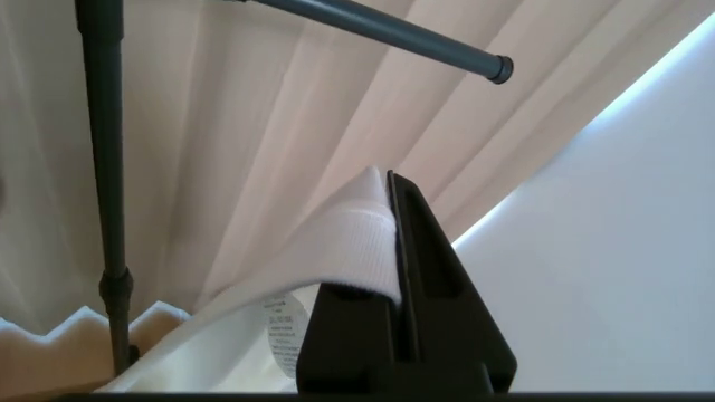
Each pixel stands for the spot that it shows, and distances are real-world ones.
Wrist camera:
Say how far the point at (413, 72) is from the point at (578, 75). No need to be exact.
37 centimetres
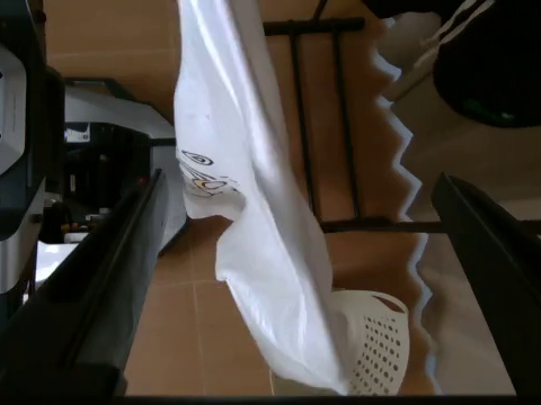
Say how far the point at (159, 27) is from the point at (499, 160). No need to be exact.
115 centimetres
